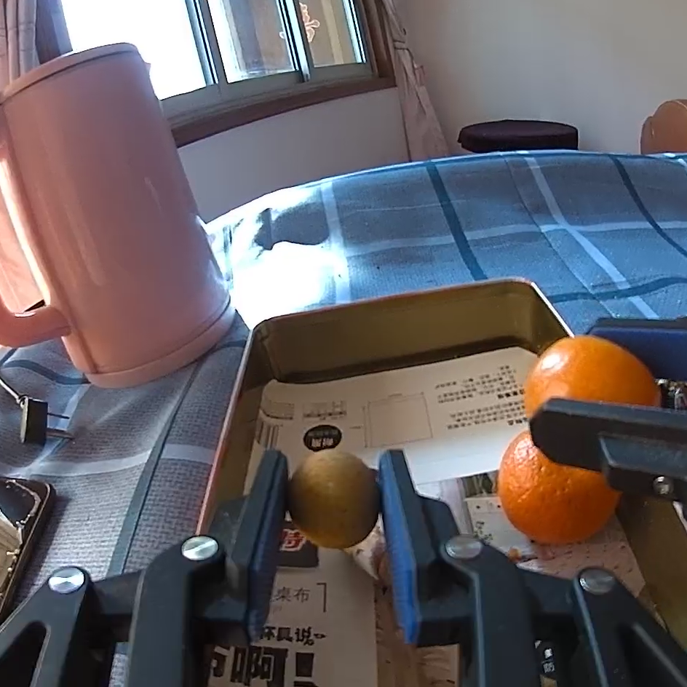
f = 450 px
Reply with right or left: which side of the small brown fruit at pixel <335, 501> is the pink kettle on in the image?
left
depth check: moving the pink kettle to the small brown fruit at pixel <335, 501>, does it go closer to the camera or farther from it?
closer
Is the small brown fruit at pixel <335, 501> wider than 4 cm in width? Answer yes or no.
no
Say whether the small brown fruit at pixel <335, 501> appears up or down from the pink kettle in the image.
down
